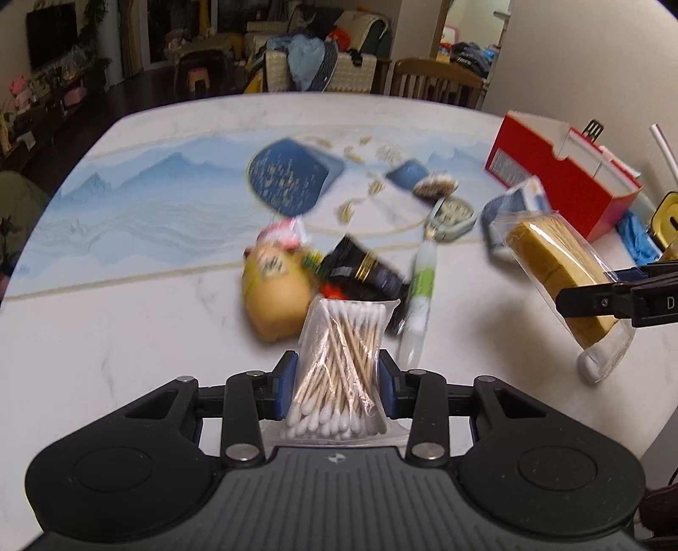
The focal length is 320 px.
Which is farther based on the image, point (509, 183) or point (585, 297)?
point (509, 183)

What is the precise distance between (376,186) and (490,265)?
165 mm

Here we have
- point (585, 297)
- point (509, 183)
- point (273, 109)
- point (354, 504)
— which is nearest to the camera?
point (354, 504)

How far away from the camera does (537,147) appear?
0.352 metres

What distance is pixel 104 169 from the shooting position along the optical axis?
1.175 feet

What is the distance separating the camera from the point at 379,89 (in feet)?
5.987

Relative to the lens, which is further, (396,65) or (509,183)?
(396,65)

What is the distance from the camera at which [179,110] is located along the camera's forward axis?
1.629 ft

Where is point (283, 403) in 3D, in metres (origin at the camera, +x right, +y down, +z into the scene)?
(-0.018, 0.040, 0.099)

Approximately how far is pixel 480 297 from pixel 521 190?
5.89 inches

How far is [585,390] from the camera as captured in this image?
22.3 centimetres

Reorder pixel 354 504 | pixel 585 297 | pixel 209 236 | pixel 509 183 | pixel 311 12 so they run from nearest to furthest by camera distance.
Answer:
pixel 354 504 < pixel 585 297 < pixel 209 236 < pixel 509 183 < pixel 311 12

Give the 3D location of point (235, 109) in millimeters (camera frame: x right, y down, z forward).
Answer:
(-186, -320, 503)

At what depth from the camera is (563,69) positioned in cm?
69.1

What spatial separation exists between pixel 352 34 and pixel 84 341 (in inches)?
90.23

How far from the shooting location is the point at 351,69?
1.648m

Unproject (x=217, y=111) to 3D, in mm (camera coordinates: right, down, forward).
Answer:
(-218, -314, 493)

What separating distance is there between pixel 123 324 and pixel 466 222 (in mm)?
355

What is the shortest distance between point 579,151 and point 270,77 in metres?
1.692

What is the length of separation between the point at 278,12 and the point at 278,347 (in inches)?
192.01

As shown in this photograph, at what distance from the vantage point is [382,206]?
0.351 meters

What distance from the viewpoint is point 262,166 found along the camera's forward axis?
37.9cm

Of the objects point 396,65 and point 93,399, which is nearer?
point 93,399
